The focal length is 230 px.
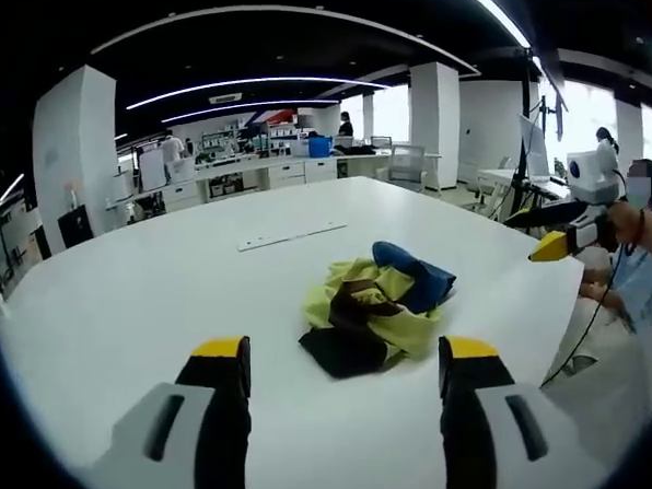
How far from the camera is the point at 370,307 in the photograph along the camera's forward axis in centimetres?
25.8

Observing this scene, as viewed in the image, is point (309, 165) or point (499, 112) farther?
point (499, 112)

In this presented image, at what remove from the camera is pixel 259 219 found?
0.715 m

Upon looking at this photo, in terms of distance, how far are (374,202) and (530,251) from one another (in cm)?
54.8

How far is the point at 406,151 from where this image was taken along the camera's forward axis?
9.018 feet

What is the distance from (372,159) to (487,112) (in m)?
3.102

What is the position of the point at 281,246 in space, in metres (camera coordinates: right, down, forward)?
(-0.104, 0.005, 0.535)

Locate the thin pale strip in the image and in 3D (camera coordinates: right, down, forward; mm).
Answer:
(291, 236), at (-87, -19, 577)

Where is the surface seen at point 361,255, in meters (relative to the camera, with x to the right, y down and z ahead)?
(0.074, 0.023, 0.475)

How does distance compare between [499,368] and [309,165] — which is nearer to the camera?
[499,368]

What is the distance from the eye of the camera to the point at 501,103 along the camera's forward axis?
3000mm

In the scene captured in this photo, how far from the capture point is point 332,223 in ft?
2.122

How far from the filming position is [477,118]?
365.4 cm

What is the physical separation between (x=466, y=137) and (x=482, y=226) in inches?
196.38

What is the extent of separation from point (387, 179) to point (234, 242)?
2643 mm

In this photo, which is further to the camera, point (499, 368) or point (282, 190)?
point (282, 190)

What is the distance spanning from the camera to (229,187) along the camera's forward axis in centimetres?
448.6

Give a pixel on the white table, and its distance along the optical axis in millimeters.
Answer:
(146, 281), 409 millimeters

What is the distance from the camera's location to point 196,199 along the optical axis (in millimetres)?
1996
